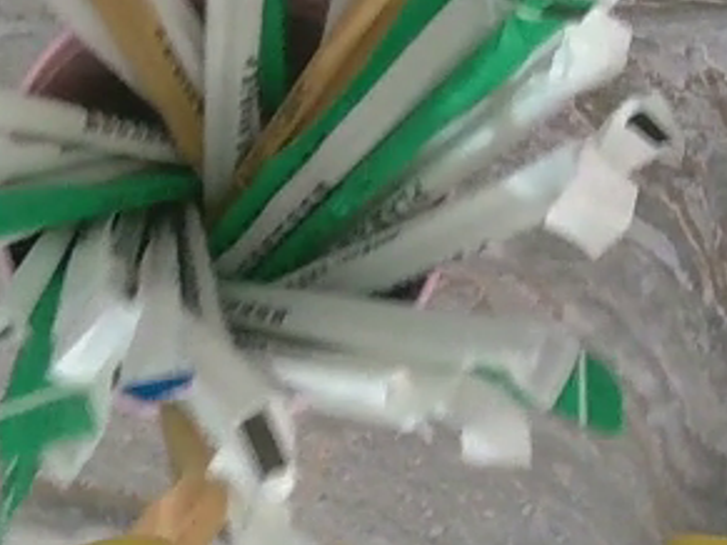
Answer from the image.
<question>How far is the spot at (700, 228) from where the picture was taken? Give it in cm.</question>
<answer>42.3</answer>
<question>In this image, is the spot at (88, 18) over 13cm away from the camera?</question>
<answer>Yes</answer>
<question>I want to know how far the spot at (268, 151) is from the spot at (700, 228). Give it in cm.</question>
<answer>24.1</answer>
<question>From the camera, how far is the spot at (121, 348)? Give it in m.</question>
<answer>0.149</answer>
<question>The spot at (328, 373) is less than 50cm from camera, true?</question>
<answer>Yes</answer>
